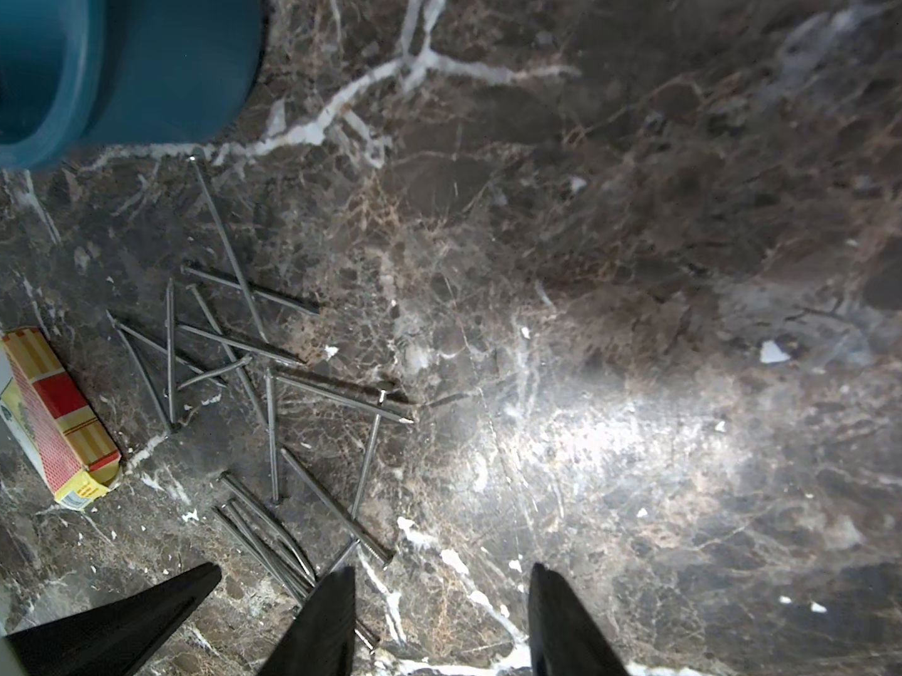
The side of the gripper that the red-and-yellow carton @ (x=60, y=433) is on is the left.
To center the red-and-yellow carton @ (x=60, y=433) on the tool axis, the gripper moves 23.1 centimeters to the left and 7.1 centimeters down.
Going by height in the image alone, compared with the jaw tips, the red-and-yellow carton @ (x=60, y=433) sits higher.
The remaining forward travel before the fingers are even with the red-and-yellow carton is 14.3 centimeters.
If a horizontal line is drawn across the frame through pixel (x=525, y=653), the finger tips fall above it.
